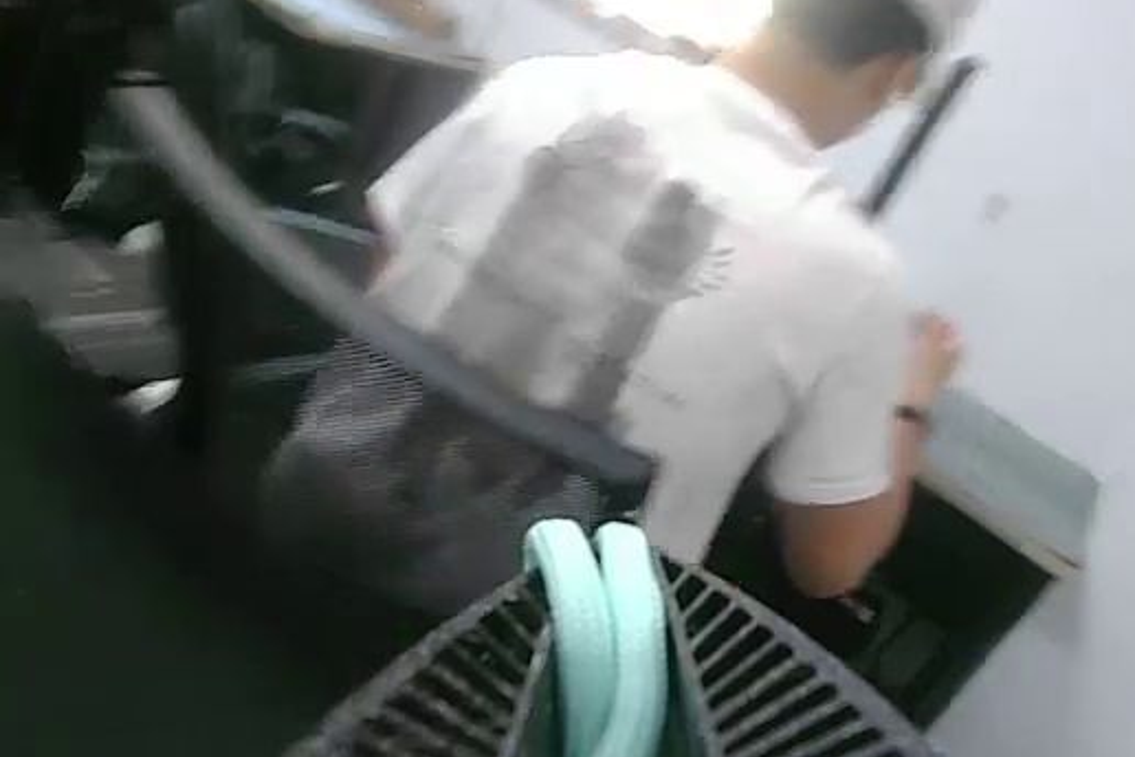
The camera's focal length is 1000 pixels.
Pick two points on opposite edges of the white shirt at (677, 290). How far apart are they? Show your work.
Real span ~ 45.3 cm
Edges: (467, 104), (889, 477)
Apparent span = sqrt((889 - 467)**2 + (477 - 104)**2) = 563 px
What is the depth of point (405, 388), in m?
0.676
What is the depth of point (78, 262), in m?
1.947
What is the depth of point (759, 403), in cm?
71.7
